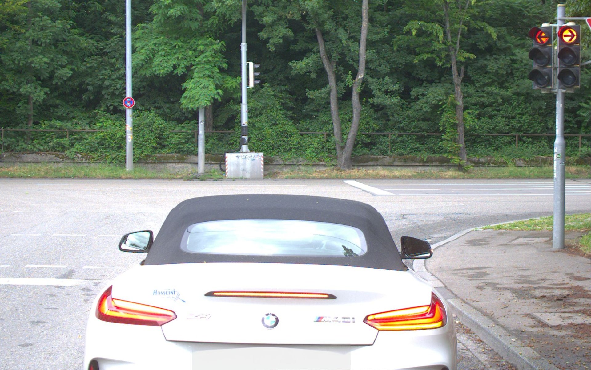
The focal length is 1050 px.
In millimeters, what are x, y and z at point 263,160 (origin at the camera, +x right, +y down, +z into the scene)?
(-1122, -749, 39129)

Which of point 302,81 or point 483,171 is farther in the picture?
point 302,81

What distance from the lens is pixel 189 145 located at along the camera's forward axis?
134 feet

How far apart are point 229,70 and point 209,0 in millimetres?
2823

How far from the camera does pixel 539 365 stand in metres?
7.53

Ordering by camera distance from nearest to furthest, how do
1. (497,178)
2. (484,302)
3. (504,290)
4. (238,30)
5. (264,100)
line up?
(484,302) < (504,290) < (497,178) < (264,100) < (238,30)

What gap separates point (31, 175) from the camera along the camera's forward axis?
3884 centimetres

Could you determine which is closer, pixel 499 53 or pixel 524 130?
pixel 524 130

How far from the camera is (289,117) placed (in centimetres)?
4107

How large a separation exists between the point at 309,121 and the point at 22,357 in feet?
118

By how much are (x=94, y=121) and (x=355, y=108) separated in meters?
10.6

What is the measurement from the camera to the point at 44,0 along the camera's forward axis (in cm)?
4029

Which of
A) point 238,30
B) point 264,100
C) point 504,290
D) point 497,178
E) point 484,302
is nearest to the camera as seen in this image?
point 484,302

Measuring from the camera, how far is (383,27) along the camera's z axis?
42287 millimetres

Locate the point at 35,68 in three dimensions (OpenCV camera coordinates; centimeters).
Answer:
(-1058, -458, 4326)

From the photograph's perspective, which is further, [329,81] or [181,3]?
[329,81]

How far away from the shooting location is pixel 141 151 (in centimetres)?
3967

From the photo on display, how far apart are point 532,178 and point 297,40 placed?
37.9 ft

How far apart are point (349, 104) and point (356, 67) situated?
154cm

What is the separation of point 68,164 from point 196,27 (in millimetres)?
7152

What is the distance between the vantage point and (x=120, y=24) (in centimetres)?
5224

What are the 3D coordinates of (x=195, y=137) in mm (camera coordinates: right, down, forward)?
(-3822, -1681, 41183)

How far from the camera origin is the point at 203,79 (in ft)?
134
